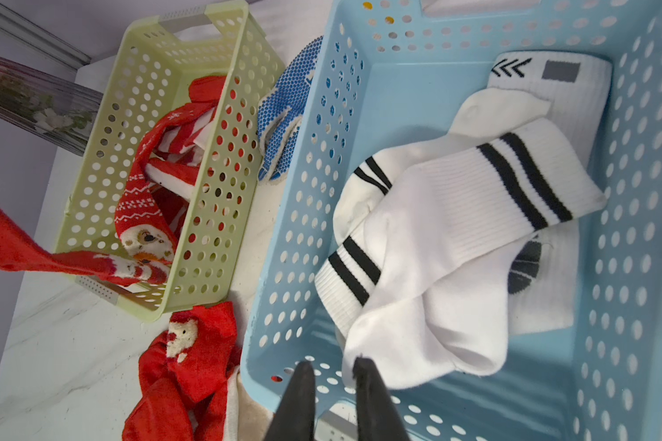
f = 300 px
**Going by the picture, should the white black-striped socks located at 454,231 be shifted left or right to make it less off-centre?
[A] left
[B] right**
[A] left

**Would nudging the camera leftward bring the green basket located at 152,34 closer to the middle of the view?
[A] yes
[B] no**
[A] yes

